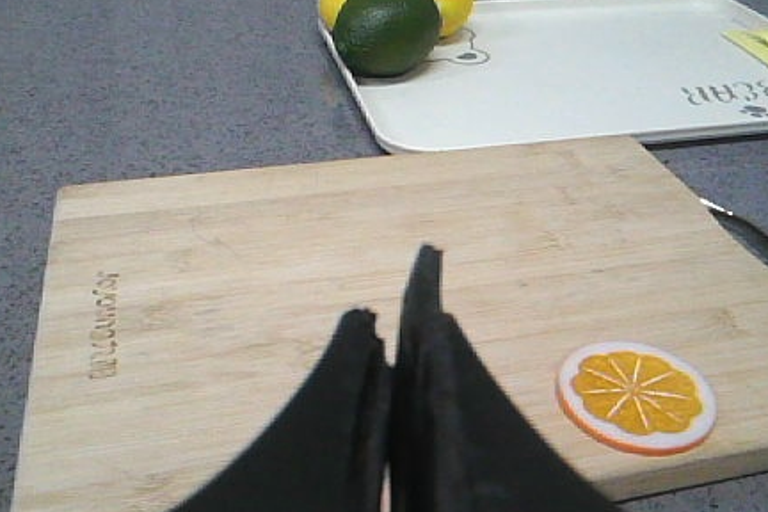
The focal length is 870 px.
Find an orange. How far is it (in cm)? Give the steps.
Location: (637, 397)
Endpoints: (559, 399), (713, 399)
Span in the image = 713 - 559 = 154 px
Physical span: about 5.8 cm
Distance from the camera = focal length * physical span / span in the image = 870 * 5.8 / 154 = 32.8 cm
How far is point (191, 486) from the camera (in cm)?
28.8
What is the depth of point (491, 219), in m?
0.44
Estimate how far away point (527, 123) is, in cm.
57.7
